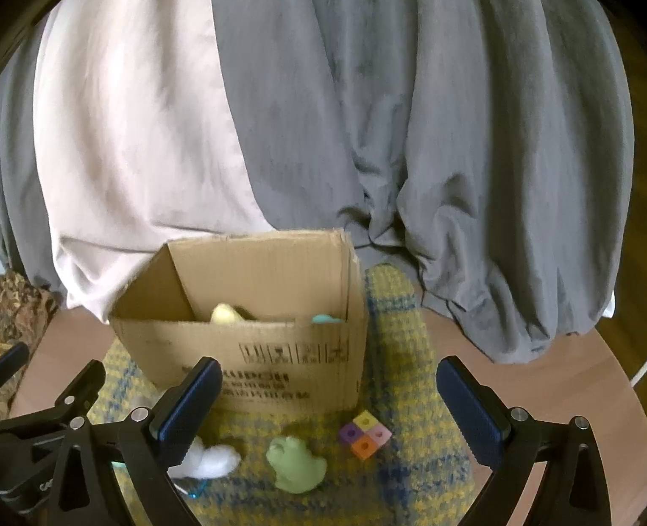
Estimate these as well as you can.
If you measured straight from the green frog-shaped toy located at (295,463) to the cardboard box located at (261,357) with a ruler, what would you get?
4.2in
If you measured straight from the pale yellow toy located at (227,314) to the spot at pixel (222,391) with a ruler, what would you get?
3.7in
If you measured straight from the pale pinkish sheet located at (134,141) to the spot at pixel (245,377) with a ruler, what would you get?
14.8in
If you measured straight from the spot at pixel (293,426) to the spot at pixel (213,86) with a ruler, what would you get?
19.4in
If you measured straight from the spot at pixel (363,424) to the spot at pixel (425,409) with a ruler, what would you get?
3.2in
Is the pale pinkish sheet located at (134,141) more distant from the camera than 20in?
no
